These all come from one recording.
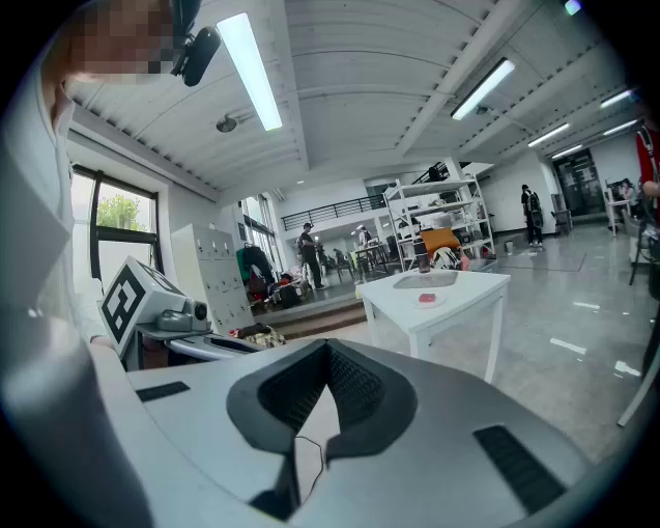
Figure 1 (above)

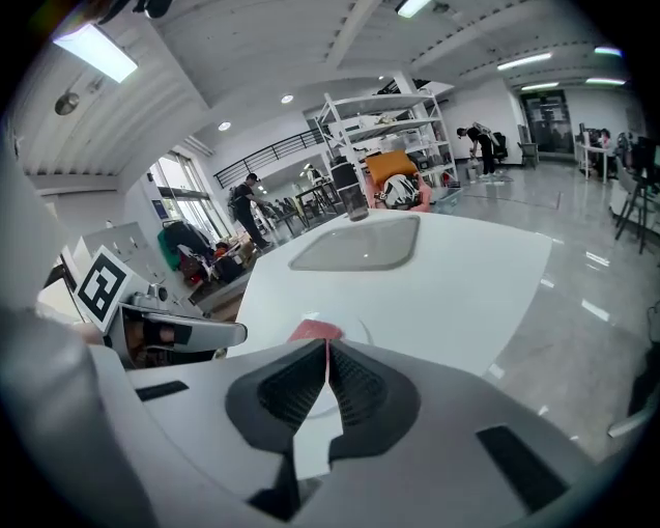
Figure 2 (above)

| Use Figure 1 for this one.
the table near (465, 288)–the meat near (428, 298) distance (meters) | 0.20 |
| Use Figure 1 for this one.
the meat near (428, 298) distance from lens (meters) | 0.58 |
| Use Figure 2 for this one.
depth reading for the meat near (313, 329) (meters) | 0.20 |
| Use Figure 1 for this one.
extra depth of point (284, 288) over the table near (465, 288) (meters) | 2.42 |
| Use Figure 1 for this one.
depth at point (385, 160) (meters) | 2.75 |
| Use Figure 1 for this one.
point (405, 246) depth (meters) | 2.77 |
